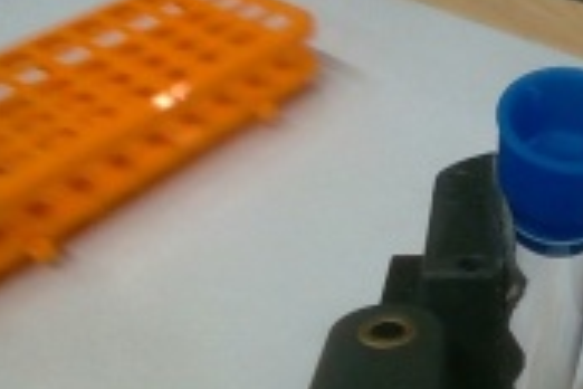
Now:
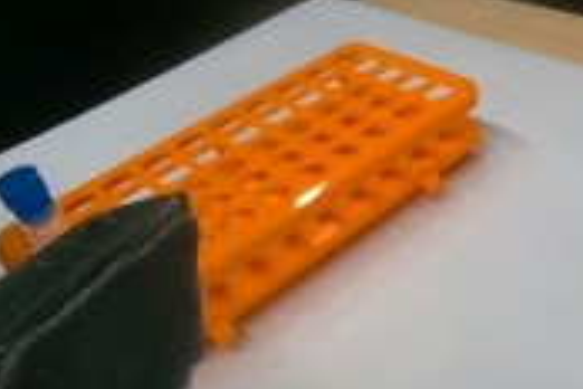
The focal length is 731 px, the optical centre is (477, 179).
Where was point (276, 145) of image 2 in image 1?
[105, 68]
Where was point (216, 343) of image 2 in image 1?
[35, 260]
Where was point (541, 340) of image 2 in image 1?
[356, 256]
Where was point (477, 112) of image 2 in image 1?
[318, 44]
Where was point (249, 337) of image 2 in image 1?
[71, 254]
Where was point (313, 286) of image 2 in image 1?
[140, 207]
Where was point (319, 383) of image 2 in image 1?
[139, 297]
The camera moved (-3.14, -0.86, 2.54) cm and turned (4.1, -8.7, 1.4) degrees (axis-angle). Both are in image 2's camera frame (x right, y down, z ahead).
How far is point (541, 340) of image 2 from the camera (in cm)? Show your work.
Match in image 1: (356, 256)
Lens distortion: small
With the camera's turn undone = (356, 256) rotated by (-4.1, 8.7, -1.4) degrees = (470, 310)
Shift in x = 470 - 541 = -71 px
Pixels from centre = 470 - 477 = -7 px
Depth = (focal length × move right - pixels from centre × move ahead) / shift = (731 × (-3.14) - (-7) × 2.54) / (-71) = (-2295.34 - (-17.78)) / (-71) = -2277.56 / (-71) = 32.1 cm
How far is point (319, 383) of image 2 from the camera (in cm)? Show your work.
Match in image 1: (139, 297)
Lens distortion: small
With the camera's turn undone = (139, 297) rotated by (-4.1, 8.7, -1.4) degrees = (266, 350)
Shift in x = 266 - 319 = -53 px
Pixels from centre = 266 - 477 = -211 px
Depth = (focal length × move right - pixels from centre × move ahead) / shift = (731 × (-3.14) - (-211) × 2.54) / (-53) = (-2295.34 - (-535.94)) / (-53) = -1759.4 / (-53) = 33.2 cm
